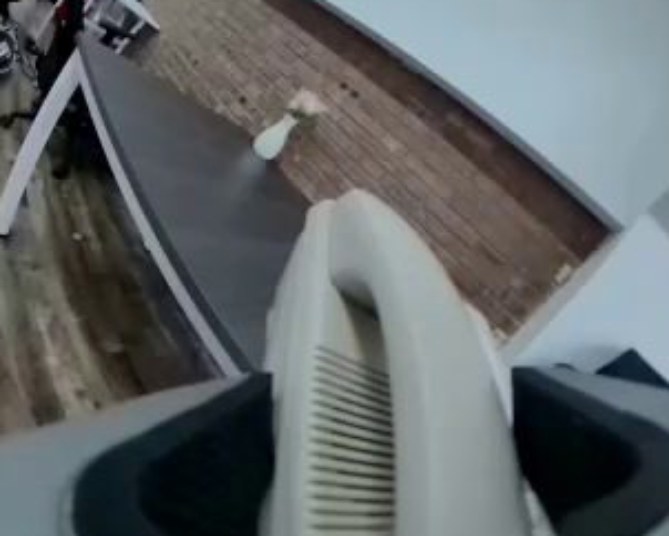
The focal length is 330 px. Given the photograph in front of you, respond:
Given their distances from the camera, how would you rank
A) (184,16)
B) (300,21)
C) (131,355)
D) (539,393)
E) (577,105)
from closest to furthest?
(539,393) < (577,105) < (131,355) < (300,21) < (184,16)

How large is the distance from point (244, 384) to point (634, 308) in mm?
1104

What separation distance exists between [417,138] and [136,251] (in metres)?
1.444

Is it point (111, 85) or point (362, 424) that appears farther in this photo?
point (111, 85)

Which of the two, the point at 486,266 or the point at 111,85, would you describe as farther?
the point at 486,266

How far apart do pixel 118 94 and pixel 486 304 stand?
128.6 centimetres

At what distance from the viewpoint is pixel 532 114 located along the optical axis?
909 mm

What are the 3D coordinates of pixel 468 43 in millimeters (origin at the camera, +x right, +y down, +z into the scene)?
(481, -823, 985)

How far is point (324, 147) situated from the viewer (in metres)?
1.374

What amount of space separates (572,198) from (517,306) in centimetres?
44.2

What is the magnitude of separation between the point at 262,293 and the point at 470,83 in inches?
39.13

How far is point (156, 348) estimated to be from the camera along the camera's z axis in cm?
129.7

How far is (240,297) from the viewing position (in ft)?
1.794

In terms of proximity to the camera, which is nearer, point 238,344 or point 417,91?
point 238,344

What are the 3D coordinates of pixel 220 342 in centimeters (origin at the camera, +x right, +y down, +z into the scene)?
(-15.9, 10.5, 46.4)

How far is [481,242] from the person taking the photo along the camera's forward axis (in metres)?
1.123

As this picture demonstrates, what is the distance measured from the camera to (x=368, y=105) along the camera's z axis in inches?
50.99

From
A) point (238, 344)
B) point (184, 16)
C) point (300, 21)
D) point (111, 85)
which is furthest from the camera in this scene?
point (184, 16)

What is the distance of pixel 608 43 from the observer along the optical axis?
77.6cm

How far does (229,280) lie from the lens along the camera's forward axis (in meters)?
0.560

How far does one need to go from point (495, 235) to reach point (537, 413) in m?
1.169

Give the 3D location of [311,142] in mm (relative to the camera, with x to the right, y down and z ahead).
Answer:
(-111, -547, 1399)

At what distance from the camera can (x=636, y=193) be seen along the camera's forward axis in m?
0.780
